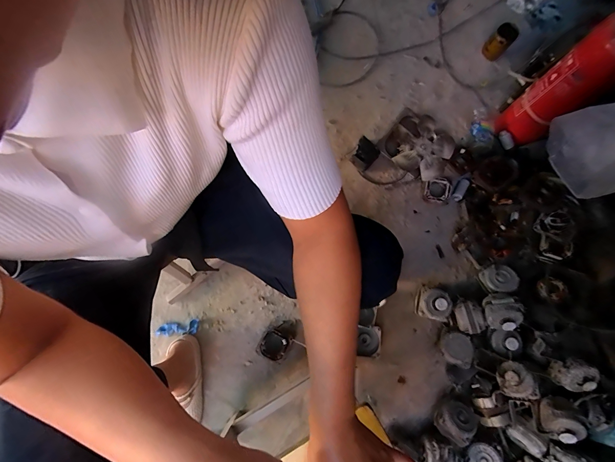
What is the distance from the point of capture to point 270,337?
2.633 ft

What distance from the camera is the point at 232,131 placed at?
22.5cm

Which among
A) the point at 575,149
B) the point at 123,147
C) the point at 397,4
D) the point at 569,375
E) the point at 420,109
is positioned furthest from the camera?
the point at 397,4

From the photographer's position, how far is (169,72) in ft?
0.595

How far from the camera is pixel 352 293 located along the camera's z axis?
32.7 centimetres

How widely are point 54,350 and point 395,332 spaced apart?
2.499 ft

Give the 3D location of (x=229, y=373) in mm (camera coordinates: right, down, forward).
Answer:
(-212, 387, 804)

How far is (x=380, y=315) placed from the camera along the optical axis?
85.4 centimetres

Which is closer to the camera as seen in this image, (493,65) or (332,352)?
(332,352)

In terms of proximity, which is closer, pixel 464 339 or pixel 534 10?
pixel 464 339

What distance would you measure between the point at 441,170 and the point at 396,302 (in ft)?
1.337

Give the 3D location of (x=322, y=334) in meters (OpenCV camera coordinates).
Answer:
(0.016, 0.112, 0.321)

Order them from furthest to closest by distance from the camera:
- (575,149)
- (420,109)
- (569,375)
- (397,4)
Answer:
(397,4), (420,109), (569,375), (575,149)

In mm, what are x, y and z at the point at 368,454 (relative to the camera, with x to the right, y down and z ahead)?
(63, 234, 310)

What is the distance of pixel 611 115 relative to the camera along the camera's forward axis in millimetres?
382

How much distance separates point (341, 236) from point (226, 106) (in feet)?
0.575

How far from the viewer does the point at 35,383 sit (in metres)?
0.258

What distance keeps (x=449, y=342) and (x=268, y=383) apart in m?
0.490

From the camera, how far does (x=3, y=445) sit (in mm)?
331

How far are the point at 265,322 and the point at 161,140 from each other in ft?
2.278

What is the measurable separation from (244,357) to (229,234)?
0.505 m

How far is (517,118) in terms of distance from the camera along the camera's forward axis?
32.83 inches

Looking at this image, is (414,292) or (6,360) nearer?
(6,360)
